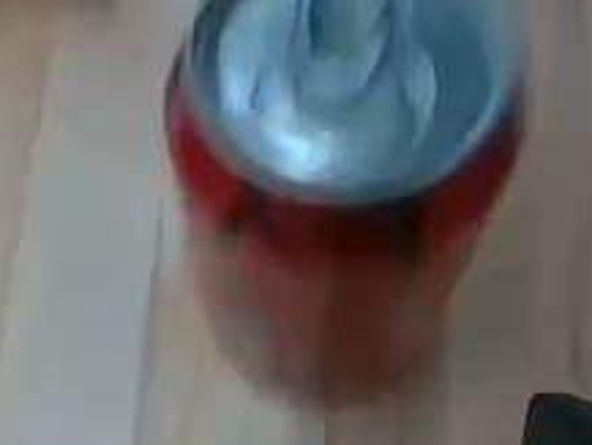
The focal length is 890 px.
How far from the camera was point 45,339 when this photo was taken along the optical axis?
0.838 feet

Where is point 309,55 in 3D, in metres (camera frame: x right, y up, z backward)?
(0.002, 0.028, -0.154)

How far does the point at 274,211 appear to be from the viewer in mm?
150

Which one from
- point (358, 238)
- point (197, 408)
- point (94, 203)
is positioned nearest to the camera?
point (358, 238)

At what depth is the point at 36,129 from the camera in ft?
0.94

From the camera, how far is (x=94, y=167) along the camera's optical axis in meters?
0.28

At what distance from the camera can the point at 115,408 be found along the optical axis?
0.812 ft

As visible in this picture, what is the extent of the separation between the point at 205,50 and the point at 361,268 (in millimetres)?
46

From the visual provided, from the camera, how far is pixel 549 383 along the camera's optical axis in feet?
0.84

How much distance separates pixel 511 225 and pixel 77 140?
137 mm

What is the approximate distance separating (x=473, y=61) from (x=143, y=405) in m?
0.14

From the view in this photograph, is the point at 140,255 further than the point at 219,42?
Yes

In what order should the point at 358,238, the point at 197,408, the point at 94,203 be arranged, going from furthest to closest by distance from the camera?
the point at 94,203 > the point at 197,408 > the point at 358,238

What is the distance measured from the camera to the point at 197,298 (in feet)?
0.86

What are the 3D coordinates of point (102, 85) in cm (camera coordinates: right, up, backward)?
(-6.5, 4.6, -29.4)

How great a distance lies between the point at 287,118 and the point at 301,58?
0.038ft

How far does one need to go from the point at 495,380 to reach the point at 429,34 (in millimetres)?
128

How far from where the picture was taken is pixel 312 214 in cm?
14.8

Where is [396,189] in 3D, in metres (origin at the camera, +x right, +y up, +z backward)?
(0.015, 0.005, -0.146)

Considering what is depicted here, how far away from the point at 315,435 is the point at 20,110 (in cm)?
14.4

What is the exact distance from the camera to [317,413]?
0.818 feet

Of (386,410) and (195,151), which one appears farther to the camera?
(386,410)
